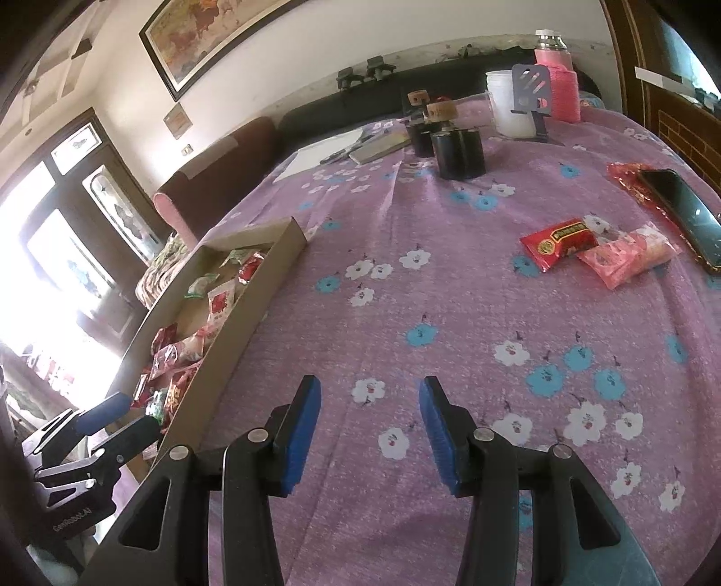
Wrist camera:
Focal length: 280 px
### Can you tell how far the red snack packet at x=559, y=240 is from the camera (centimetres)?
16.1 centimetres.

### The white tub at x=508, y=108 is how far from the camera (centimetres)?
27.6 centimetres.

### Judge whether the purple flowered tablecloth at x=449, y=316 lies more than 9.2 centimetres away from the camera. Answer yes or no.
Yes.

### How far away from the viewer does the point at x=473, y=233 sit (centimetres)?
21.7 centimetres.

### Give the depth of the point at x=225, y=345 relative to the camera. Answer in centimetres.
20.7 centimetres.

